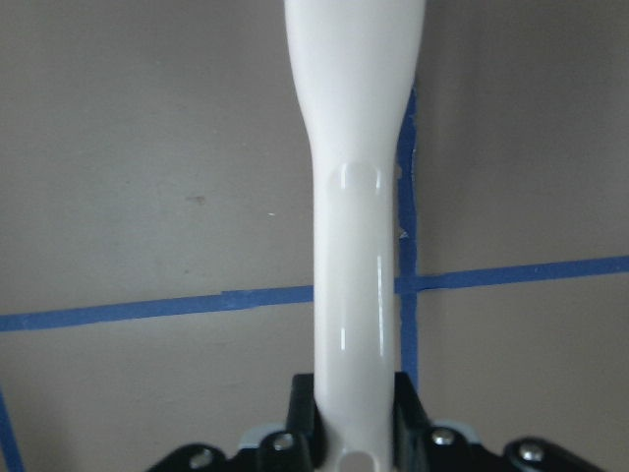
* **camera-to-point at (9,170) distance:** 0.225 metres
* **distance from camera to the point at (397,359):** 0.262 metres
* **the point at (534,77) z-depth:** 0.224 metres
* **viewer distance to the point at (441,56):** 0.219 metres
* **the point at (108,390) depth (from camera):** 0.260 metres
* **the point at (455,122) distance from lens:** 0.228 metres
* **the point at (163,168) depth:** 0.228 metres
